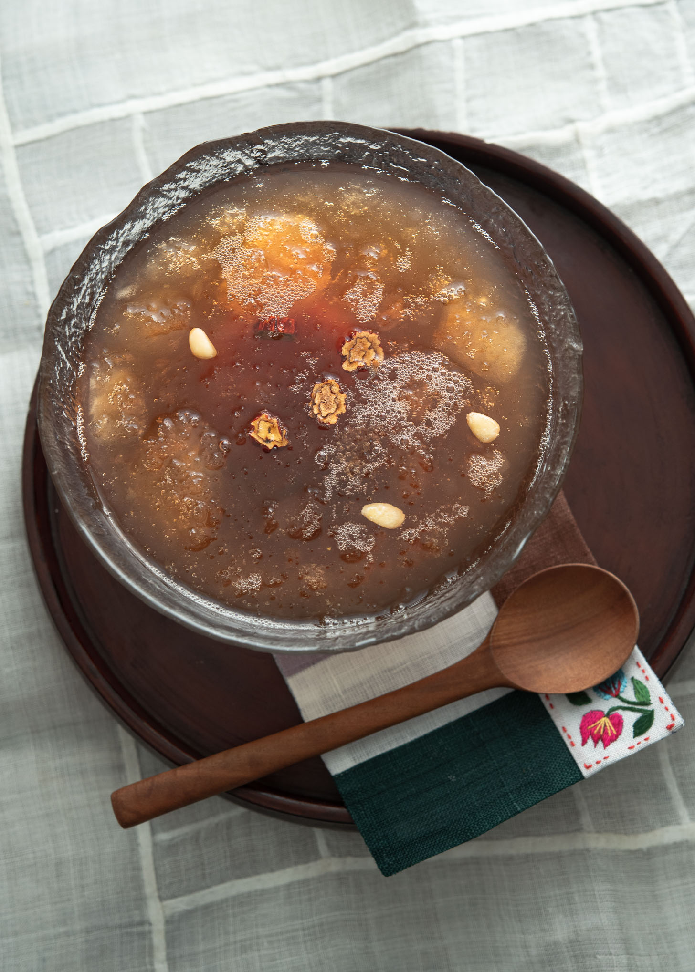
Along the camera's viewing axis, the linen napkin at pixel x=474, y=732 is three hundred fifty-seven millimetres out.
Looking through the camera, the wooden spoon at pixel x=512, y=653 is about three hundred forty-seven millimetres away.
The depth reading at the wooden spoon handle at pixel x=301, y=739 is three hundred forty-six millimetres.
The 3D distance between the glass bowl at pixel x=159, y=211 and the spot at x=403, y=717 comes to one hundred eighty-five millimetres.
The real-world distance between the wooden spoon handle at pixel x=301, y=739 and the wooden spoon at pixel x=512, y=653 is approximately seventy-six millimetres.
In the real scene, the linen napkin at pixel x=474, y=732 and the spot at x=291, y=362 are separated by one hundred forty-one millimetres, point to point.
